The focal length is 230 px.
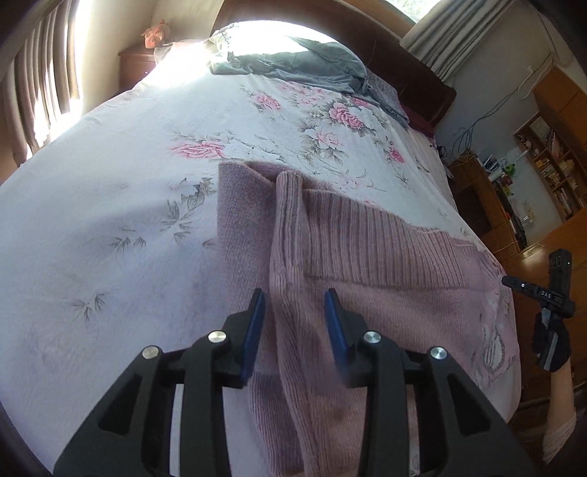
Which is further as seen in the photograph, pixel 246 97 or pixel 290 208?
pixel 246 97

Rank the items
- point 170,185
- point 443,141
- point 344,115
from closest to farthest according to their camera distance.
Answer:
point 170,185, point 344,115, point 443,141

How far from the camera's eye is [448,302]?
0.581 ft

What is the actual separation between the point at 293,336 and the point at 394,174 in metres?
0.707

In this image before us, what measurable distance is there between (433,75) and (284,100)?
1.351m

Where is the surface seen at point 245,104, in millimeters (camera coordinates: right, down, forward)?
(-139, -383, 537)

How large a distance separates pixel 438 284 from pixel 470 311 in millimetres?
65

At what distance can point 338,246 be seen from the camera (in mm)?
169

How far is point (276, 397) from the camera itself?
127mm

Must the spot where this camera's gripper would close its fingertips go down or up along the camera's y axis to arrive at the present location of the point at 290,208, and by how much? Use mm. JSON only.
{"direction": "up", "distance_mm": 58}

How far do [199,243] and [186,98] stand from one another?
47.6 centimetres

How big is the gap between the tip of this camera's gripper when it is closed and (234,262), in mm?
48

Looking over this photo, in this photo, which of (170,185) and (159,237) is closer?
(159,237)

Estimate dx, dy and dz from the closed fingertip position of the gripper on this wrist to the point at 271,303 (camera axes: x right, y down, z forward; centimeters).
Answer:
(-1.4, 0.2, 0.1)

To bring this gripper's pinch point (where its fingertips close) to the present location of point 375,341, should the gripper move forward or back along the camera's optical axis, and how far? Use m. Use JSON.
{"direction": "back", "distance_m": 0.058}

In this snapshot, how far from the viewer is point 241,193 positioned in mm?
164

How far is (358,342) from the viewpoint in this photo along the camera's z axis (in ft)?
0.247

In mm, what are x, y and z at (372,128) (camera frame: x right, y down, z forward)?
(305, -445, 775)

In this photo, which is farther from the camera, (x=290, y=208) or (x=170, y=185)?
(x=170, y=185)

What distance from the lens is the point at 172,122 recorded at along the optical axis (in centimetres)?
36.6

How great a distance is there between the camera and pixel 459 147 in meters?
1.718

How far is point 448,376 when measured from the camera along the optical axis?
5.2 centimetres

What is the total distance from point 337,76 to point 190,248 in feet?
3.409

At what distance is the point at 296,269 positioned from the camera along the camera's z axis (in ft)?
0.457

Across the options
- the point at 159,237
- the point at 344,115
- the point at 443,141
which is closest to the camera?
the point at 159,237

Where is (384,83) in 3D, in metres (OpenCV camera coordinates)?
(0.594, -1.046, 1.138)

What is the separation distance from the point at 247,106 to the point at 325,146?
250 millimetres
